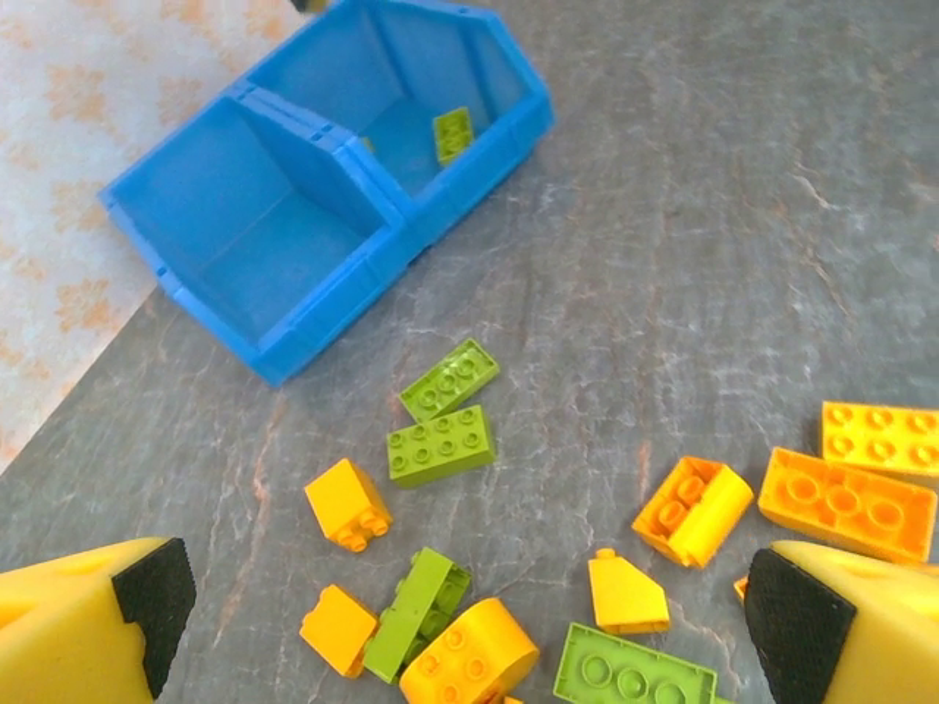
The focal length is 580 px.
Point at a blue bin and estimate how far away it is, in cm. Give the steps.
Location: (330, 301)
Opposite edges: (175, 302), (506, 30)
Span in pixels = √((506 - 175)² + (302 - 30)²) = 428 px
Real span ≈ 30.4 cm
Depth = focal length · real span / span in pixels = 580 · 30.4 / 428 = 41.2 cm
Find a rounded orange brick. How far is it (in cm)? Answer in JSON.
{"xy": [470, 653], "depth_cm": 26.3}
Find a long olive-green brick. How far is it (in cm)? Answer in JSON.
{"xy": [418, 613], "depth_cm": 28.7}
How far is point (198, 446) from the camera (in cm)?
44.5
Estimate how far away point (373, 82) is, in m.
0.59
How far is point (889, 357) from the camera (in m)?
0.30
